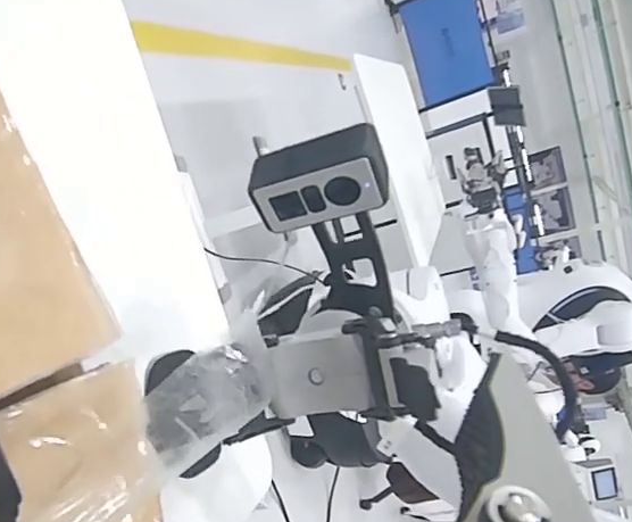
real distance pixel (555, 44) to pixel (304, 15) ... 4.547 m
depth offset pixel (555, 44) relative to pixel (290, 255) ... 4.595 m
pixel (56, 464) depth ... 0.162 m
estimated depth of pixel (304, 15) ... 3.626 m
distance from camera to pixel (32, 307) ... 0.167 m
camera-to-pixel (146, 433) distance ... 0.208 m
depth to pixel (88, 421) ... 0.179 m
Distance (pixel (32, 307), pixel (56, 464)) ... 0.053 m
